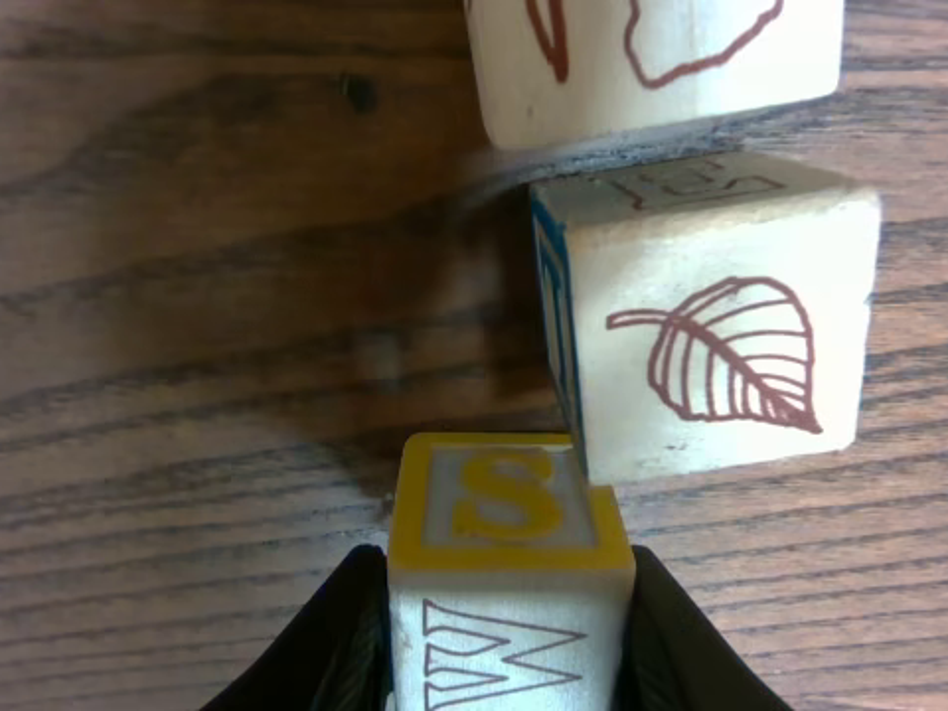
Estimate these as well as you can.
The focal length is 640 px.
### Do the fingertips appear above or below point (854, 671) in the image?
Above

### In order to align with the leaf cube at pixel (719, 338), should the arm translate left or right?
Right

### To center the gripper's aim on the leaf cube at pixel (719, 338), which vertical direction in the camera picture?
Up

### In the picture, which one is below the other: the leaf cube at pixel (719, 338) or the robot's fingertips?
The robot's fingertips

